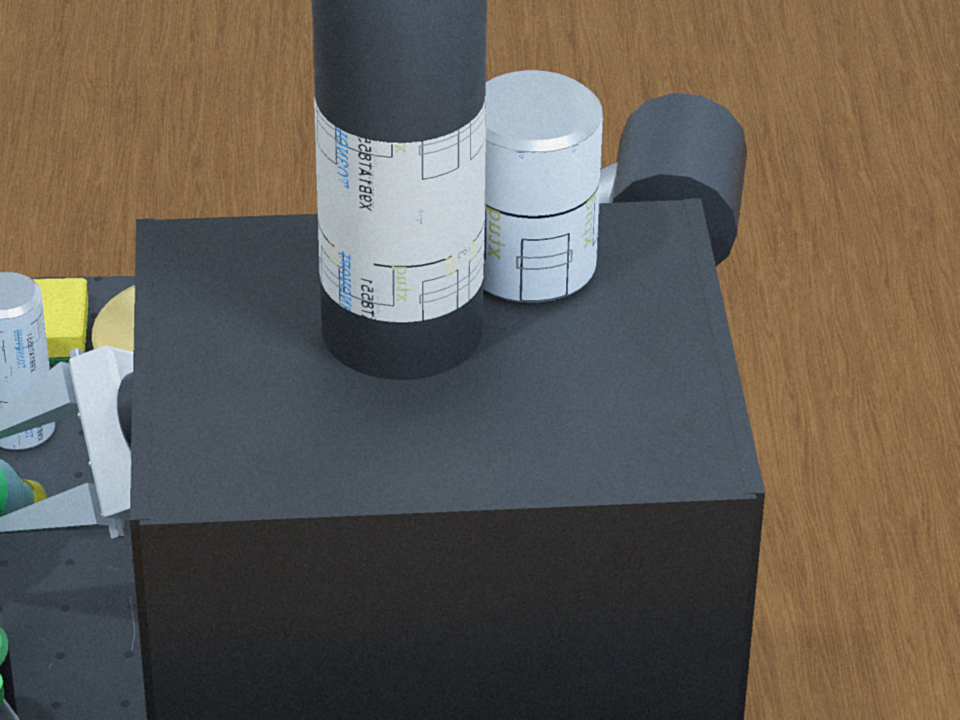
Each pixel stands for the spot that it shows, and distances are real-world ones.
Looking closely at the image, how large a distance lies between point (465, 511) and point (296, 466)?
94mm

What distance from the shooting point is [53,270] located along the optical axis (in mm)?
3884

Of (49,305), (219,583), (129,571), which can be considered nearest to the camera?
(219,583)

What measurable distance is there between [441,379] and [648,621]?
169mm

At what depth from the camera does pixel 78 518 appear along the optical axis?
2.002m

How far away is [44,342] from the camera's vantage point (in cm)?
222.5

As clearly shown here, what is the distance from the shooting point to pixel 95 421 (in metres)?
1.999

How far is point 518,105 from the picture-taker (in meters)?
1.626

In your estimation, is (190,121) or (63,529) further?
(190,121)

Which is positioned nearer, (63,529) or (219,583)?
(219,583)

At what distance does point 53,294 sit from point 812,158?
1907 mm

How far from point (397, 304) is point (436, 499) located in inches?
4.33

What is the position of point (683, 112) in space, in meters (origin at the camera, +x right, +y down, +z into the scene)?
(0.122, -0.148, 1.810)

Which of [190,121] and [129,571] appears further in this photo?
[190,121]

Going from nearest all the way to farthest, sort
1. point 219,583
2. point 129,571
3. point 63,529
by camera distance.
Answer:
point 219,583 < point 63,529 < point 129,571

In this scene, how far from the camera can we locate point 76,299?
236.0cm

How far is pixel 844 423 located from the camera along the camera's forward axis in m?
3.667

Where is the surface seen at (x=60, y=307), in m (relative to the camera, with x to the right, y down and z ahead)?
(-0.326, -0.041, 2.353)

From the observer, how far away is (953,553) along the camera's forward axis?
3.492 metres

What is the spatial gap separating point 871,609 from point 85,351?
1334mm

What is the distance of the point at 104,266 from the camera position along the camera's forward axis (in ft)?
12.768

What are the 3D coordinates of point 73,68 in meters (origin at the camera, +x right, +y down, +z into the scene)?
(-0.569, -0.408, 4.239)

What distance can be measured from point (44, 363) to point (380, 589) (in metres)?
0.724
